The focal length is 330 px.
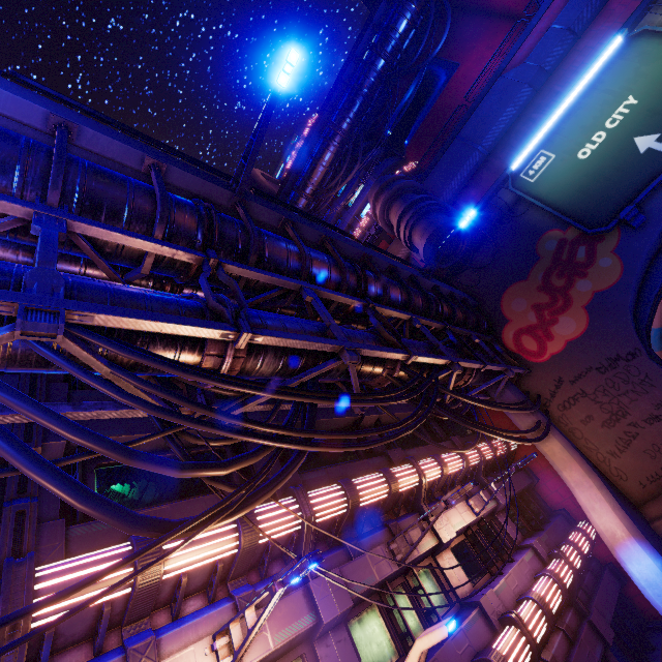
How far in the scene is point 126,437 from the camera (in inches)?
290

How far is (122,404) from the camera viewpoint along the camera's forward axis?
5.39m

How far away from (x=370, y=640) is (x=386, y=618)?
0.65m

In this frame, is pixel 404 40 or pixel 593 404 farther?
pixel 404 40

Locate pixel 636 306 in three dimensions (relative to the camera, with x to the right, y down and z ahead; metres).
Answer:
(14.60, -1.16, 15.81)

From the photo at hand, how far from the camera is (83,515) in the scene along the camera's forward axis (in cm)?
632

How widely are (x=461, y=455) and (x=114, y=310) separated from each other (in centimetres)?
1355

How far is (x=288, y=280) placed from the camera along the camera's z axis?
796 centimetres

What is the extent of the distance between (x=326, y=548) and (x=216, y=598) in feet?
9.65

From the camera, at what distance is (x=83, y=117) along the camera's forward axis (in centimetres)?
635

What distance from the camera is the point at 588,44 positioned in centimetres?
1814

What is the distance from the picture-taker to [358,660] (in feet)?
22.8

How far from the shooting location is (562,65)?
18938mm

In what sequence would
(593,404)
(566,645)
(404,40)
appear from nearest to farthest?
(566,645) < (593,404) < (404,40)

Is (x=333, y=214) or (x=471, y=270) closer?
(x=471, y=270)

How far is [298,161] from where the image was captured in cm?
4047

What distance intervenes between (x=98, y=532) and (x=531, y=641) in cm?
1056

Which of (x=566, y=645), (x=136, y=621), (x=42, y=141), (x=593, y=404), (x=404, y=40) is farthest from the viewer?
(x=404, y=40)

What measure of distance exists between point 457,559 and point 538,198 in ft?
53.9

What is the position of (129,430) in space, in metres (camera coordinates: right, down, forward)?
(-4.54, 2.25, 7.47)

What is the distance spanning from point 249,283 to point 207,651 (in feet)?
22.7

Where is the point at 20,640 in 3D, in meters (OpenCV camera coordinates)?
(-2.29, 2.28, 2.44)
